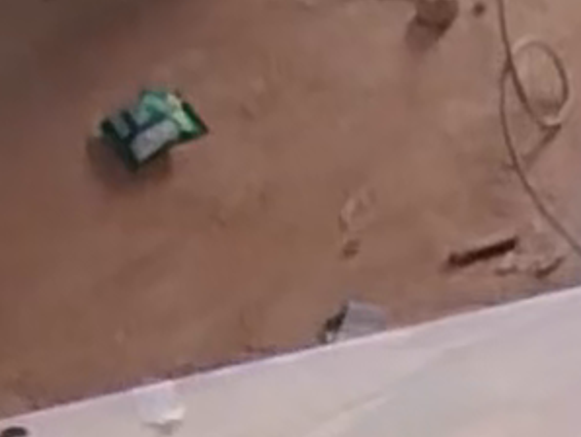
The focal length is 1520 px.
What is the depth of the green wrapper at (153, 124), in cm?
196.8
